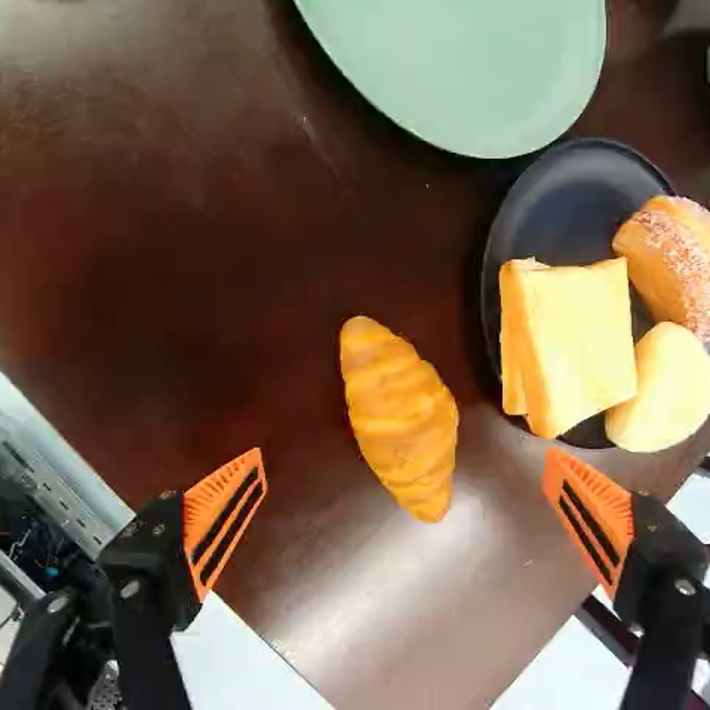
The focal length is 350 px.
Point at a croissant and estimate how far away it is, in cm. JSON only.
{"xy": [400, 406], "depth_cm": 20.4}
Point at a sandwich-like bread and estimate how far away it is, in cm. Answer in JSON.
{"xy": [672, 405], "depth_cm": 27.8}
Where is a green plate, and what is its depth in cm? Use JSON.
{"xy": [486, 79], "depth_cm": 24.2}
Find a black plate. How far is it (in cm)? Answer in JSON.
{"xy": [562, 212], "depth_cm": 28.5}
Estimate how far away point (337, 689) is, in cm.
24.5
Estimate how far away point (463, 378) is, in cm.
26.9
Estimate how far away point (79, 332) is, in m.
0.18
